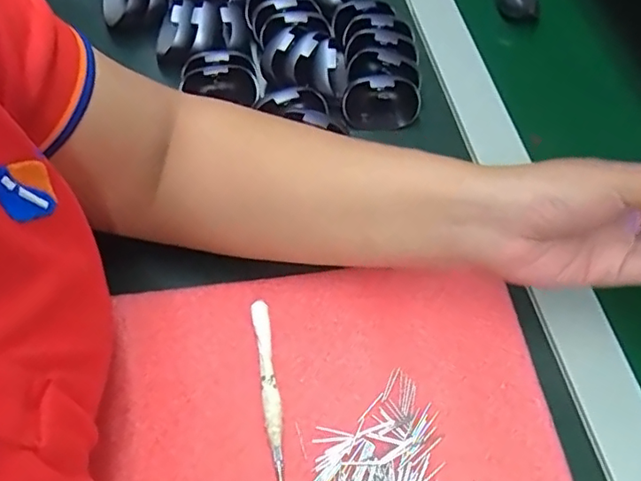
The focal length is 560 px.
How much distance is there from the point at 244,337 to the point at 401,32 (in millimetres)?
279

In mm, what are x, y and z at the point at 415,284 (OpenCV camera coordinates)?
(60, 28, 352)

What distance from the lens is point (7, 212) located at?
0.232 m

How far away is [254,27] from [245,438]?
1.086 feet

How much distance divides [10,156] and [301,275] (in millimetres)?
183

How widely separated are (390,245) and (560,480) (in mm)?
159

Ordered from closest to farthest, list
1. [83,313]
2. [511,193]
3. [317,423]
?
[83,313] < [511,193] < [317,423]

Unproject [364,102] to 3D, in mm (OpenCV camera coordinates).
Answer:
(34, -107, 436)

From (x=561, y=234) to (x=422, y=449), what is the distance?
13.9 cm

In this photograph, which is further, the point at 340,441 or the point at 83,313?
the point at 340,441

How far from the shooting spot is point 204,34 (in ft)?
1.501

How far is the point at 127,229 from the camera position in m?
0.361

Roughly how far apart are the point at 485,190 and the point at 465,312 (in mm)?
87

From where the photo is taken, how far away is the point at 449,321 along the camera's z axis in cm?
34.1

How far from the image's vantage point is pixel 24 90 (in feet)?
0.824

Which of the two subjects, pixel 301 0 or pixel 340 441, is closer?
pixel 340 441

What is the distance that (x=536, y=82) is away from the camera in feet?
1.775

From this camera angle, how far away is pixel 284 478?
0.301 m

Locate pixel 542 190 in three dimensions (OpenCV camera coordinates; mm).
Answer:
(112, -25, 280)

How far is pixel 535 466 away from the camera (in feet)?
1.003

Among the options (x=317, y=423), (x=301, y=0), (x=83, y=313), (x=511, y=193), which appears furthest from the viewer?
(x=301, y=0)

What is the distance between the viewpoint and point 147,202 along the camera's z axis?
352 millimetres

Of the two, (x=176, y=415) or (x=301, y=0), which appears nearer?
(x=176, y=415)
